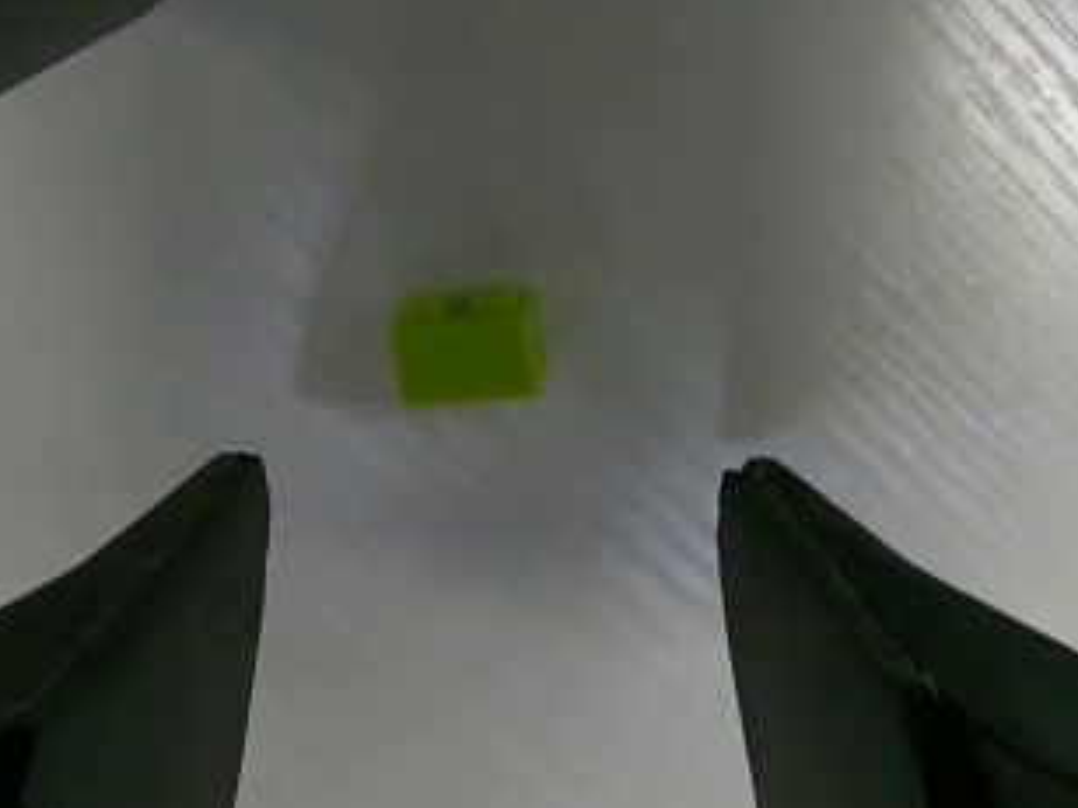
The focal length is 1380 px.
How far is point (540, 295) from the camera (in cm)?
15.6
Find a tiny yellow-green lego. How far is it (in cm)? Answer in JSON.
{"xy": [470, 348], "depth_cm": 15.6}
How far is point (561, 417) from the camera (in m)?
0.161
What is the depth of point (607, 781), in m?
0.181
